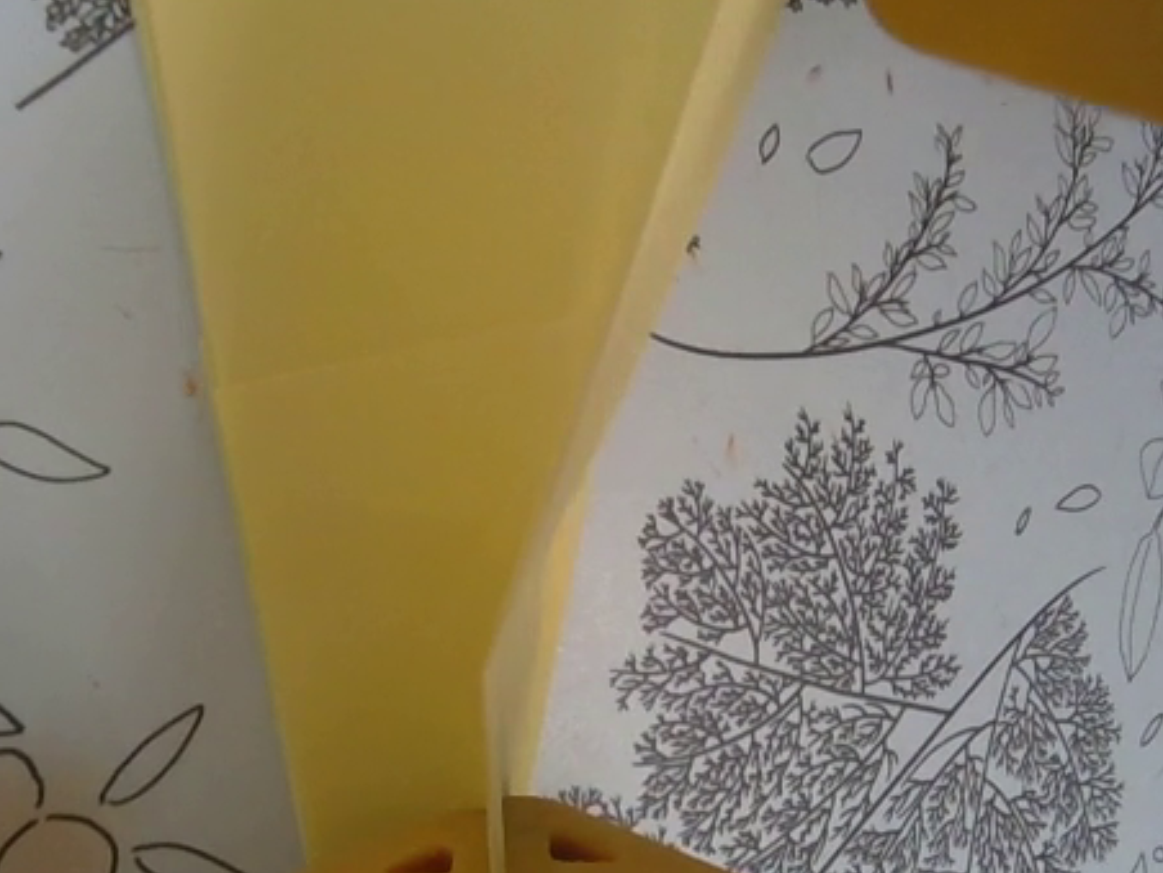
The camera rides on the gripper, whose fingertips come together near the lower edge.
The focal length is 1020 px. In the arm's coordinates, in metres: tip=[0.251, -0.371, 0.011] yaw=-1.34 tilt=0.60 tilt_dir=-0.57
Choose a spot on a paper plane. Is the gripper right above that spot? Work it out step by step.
Paper plane: at (415, 323)
Spot straight below the gripper: (483, 840)
Offset right in the image ≈ -0.007 m
Offset up in the image ≈ 0.049 m
Image right, in the arm's axes = (cos(yaw), sin(yaw)) = (cos(-1.34), sin(-1.34)) = (0.229, -0.973)
Image up, in the arm's axes = (-sin(yaw), cos(yaw)) = (0.973, 0.229)
Move = offset right × image right + offset up × image up = -0.007 × (0.229, -0.973) + 0.049 × (0.973, 0.229) = (0.046, 0.018) m
Goal = tip + move = (0.251, -0.371) + (0.046, 0.018) = (0.297, -0.353) m
Length of the move = √(0.046² + 0.018²) = 0.049 m
Lined up (within 0.02 m)? 0.049 ≥ 0.02, so no
